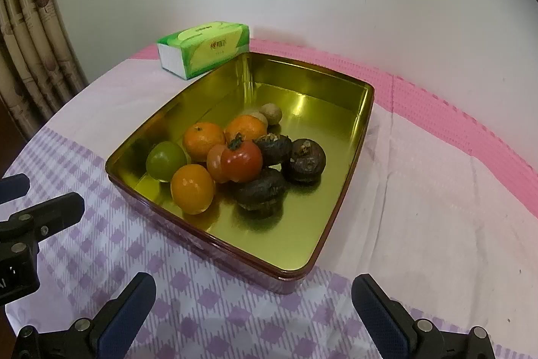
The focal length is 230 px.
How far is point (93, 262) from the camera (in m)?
0.17
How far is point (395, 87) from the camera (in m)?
0.31
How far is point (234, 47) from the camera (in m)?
0.33
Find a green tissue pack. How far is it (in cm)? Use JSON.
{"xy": [204, 49], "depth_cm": 29.5}
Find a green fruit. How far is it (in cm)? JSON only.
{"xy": [165, 159], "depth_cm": 18.8}
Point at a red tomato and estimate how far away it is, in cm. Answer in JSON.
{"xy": [242, 159], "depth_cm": 15.7}
